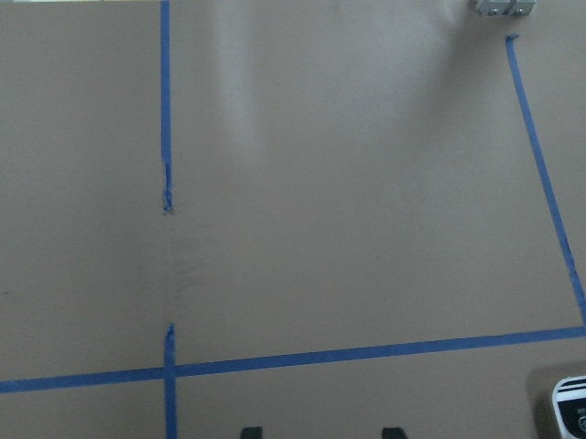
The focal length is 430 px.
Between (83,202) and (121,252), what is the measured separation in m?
0.07

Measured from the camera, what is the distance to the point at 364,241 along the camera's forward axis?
430 millimetres

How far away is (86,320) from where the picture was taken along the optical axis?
0.40 metres

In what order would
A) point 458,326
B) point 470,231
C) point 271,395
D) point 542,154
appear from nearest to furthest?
1. point 271,395
2. point 458,326
3. point 470,231
4. point 542,154

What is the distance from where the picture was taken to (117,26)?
1.613 ft

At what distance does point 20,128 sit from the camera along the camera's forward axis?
1.474 feet

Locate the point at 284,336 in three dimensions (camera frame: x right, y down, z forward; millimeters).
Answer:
(-9, 107, 400)

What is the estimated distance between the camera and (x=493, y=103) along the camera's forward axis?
1.584 feet

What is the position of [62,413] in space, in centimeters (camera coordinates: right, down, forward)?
(-20.3, 16.9, 37.3)

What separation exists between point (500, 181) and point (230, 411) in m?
0.36

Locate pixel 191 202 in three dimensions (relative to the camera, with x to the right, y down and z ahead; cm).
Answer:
(-10.3, -2.0, 43.4)

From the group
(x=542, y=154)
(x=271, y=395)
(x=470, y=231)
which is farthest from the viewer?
(x=542, y=154)

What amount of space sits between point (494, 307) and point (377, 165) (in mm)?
183

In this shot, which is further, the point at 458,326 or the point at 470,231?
the point at 470,231

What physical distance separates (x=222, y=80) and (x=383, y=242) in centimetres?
25.1

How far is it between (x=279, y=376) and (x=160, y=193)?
21.5 centimetres

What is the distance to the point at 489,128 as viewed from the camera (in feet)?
1.55

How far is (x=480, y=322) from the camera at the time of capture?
0.41 m

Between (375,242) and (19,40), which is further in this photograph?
(19,40)

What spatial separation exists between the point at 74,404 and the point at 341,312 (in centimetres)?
25.4

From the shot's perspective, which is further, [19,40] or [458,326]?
[19,40]

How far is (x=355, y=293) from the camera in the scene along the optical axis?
41.5 cm

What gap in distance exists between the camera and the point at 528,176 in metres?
0.46
